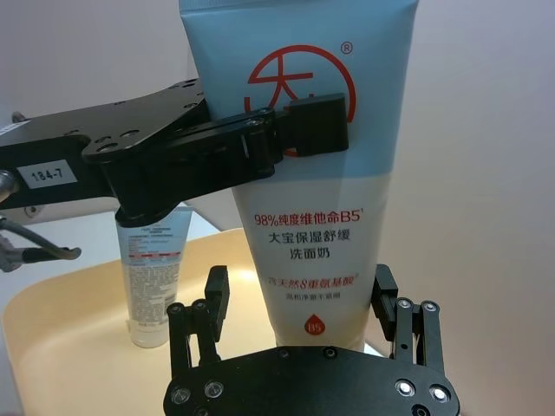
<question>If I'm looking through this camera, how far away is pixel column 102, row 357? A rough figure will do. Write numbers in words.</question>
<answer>Three hundred eighty millimetres</answer>
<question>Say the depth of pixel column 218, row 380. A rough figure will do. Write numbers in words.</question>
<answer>One hundred twelve millimetres</answer>
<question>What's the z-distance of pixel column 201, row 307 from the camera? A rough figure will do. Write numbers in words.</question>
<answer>One hundred forty-six millimetres</answer>
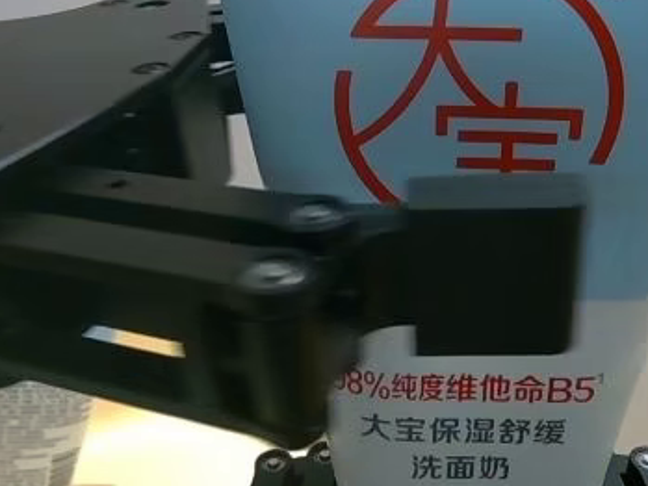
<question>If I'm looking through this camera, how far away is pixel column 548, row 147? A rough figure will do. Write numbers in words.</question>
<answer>Ninety-six millimetres</answer>
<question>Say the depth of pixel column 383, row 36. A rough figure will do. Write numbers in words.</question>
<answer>Ninety-two millimetres</answer>
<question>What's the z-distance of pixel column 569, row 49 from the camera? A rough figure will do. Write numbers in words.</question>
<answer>Ninety millimetres</answer>
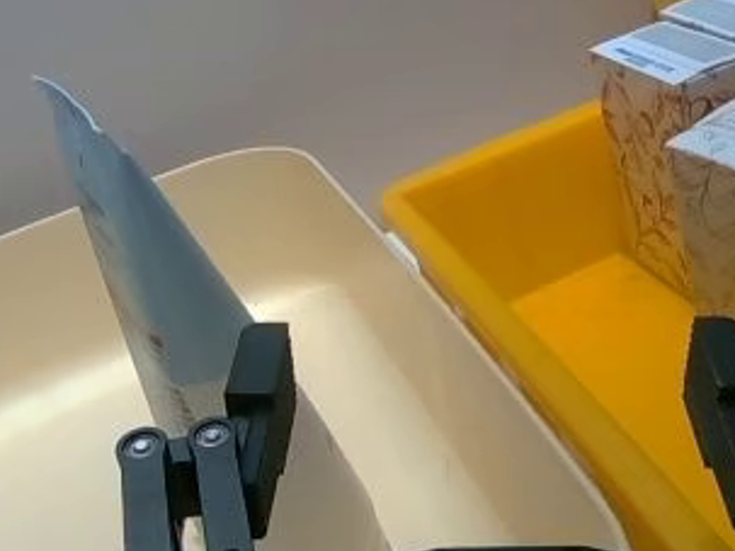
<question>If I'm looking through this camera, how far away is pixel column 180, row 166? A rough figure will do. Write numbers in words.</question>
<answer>Four hundred fifty-one millimetres</answer>
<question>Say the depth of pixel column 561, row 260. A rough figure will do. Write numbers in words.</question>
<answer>Four hundred ten millimetres</answer>
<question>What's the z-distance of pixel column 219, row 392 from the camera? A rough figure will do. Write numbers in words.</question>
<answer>Two hundred twenty-nine millimetres</answer>
